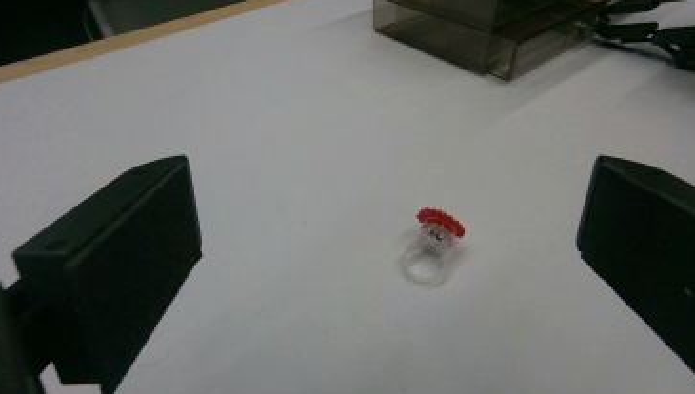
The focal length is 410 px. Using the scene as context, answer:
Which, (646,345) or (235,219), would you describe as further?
(235,219)

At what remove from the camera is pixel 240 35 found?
1.374 feet

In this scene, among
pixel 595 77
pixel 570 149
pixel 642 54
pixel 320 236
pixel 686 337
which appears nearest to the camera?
pixel 686 337

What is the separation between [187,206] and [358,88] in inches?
10.18

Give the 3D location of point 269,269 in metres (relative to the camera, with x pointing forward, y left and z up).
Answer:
(0.197, 0.037, -0.034)

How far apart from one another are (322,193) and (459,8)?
0.20m

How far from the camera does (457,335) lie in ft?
0.55

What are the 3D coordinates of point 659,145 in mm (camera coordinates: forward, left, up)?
(260, -203, 33)

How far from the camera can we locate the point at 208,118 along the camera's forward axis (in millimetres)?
299

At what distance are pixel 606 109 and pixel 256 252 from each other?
267mm

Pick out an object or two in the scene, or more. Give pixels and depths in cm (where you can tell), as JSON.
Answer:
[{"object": "drawer box", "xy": [490, 8], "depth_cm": 30.2}, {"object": "ring", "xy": [433, 242]}]

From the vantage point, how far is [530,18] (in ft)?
1.10

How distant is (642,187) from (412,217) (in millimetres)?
145

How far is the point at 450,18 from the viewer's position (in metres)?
0.33

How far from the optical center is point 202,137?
281 millimetres

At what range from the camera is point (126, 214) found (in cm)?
6.9

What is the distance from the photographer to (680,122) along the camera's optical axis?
10.98 inches

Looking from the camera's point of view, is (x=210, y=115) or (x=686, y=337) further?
(x=210, y=115)
